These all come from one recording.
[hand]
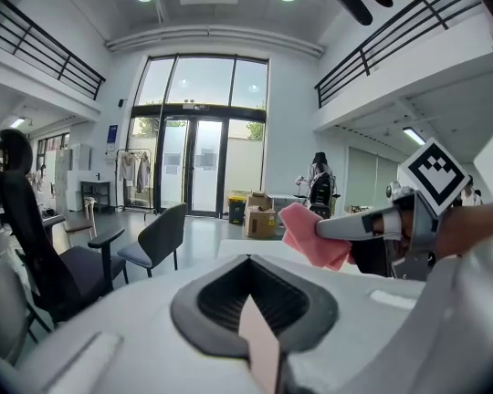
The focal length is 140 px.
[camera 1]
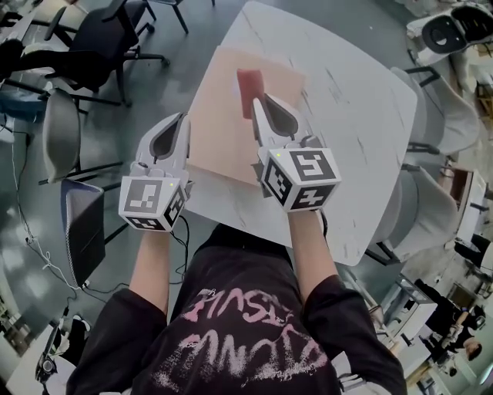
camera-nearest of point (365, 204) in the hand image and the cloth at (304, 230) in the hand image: The cloth at (304, 230) in the hand image
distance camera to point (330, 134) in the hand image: 292 cm
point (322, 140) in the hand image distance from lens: 292 cm
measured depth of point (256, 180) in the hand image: 314 cm
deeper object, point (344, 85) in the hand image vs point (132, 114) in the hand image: Point (132, 114) in the hand image
